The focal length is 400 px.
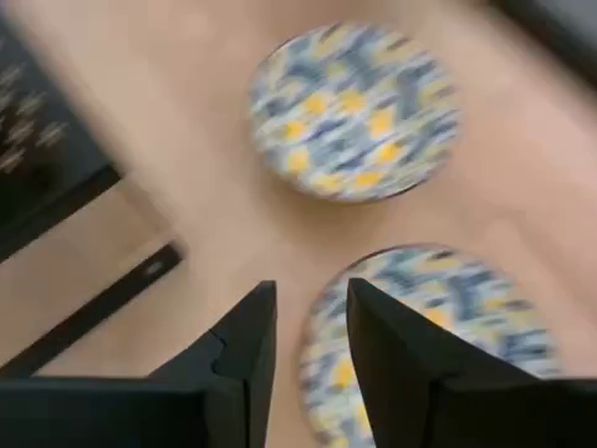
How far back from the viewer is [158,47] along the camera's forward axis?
0.313 m

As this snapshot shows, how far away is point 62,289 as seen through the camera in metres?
0.247

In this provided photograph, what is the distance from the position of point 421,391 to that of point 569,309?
256 mm

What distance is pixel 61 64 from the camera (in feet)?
0.995

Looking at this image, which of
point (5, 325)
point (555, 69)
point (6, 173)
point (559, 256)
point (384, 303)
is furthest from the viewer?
point (555, 69)

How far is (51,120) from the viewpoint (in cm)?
13.9

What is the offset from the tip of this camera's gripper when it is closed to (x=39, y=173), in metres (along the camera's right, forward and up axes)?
(-0.092, 0.023, 0.037)

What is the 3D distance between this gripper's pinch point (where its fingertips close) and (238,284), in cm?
15.5

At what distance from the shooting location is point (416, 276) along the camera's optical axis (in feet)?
0.778

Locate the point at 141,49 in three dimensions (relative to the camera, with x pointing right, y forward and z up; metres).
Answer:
(-0.125, 0.312, 0.139)

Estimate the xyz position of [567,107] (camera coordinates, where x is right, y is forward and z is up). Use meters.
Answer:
(0.202, 0.317, 0.088)

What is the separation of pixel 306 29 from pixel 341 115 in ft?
0.300

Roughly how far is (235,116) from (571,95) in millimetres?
256

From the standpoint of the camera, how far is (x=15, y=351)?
23.4 centimetres

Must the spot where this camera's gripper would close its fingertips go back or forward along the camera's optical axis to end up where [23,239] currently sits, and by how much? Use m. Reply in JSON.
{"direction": "forward", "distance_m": 0.020}

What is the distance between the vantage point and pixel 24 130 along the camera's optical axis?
0.451ft

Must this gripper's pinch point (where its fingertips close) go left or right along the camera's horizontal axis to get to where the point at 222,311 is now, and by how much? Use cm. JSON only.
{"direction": "left", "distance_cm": 5.1}

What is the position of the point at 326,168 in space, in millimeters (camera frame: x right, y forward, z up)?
(18, 276, 37)

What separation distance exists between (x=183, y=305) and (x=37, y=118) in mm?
145

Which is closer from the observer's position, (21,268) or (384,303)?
(384,303)

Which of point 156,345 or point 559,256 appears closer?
point 156,345

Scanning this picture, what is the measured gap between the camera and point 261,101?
0.246 m

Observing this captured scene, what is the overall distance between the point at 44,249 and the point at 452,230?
273 millimetres

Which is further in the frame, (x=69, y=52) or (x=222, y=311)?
(x=69, y=52)

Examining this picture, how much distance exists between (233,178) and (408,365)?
0.754 feet

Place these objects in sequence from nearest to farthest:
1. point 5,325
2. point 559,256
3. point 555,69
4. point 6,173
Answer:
point 6,173 < point 5,325 < point 559,256 < point 555,69

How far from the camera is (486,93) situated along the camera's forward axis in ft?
1.039
